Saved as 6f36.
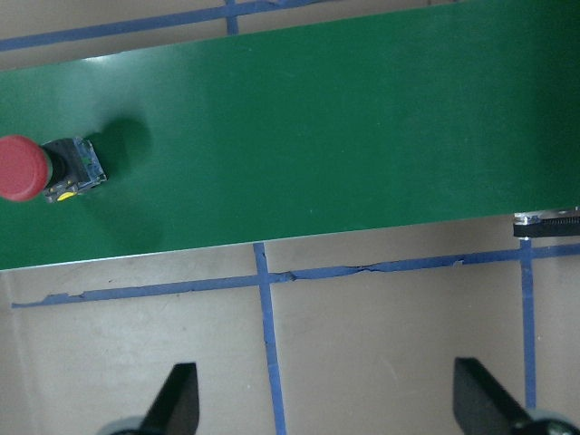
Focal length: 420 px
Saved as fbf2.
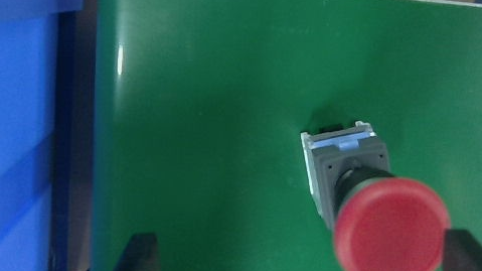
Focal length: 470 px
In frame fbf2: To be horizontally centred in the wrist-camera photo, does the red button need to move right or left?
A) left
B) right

A)

